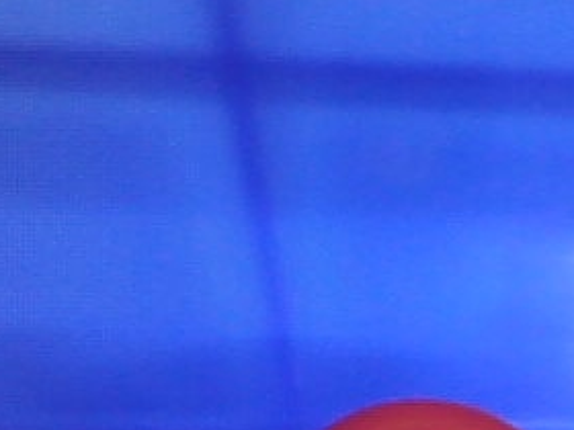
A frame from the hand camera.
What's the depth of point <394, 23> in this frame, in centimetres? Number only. 11.0
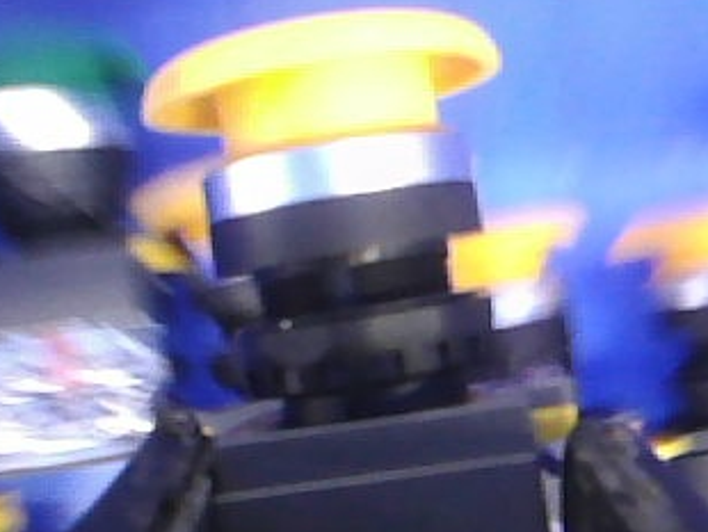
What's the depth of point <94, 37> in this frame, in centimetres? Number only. 24.6
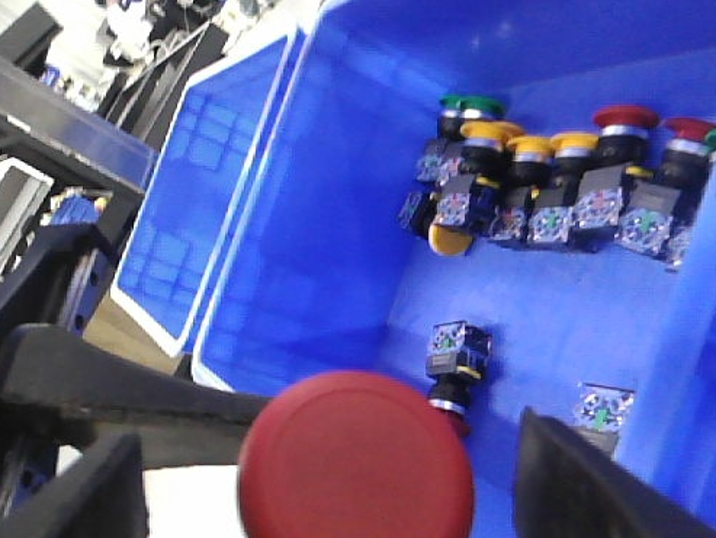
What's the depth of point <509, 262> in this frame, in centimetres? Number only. 53.7
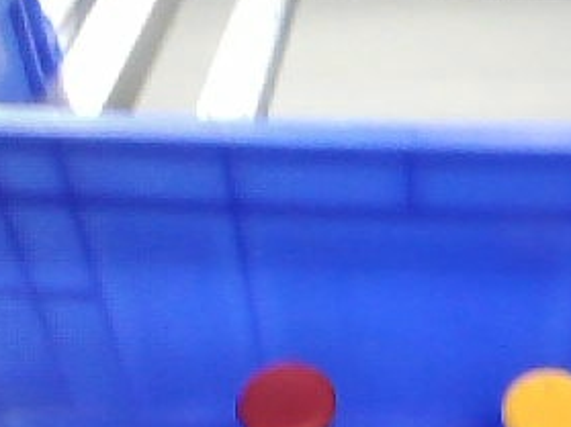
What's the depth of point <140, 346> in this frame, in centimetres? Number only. 45.8
